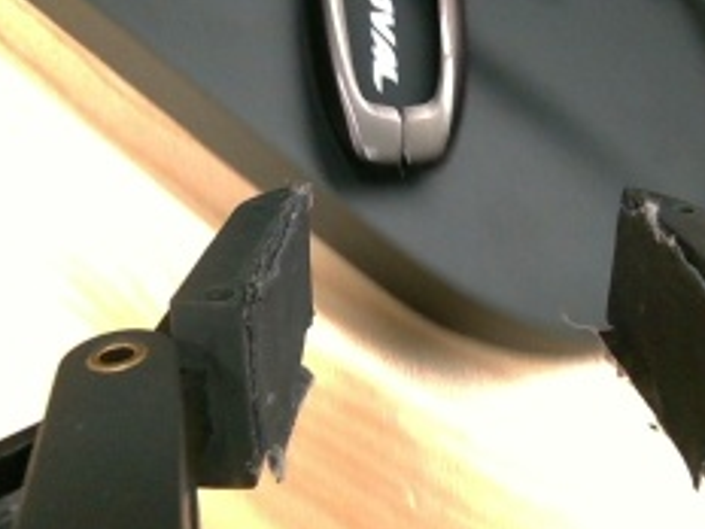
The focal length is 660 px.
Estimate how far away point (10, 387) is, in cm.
13.2
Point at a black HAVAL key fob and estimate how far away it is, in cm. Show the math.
Pixel: (384, 4)
Edges: (307, 14), (458, 4)
Span in the image = sqrt((458 - 307)^2 + (14 - 4)^2) = 151 px
Real span: about 3.9 cm
Distance from the camera = focal length * real span / span in the image = 660 * 3.9 / 151 = 17.0 cm
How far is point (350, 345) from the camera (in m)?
0.154
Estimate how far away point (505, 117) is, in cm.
18.5
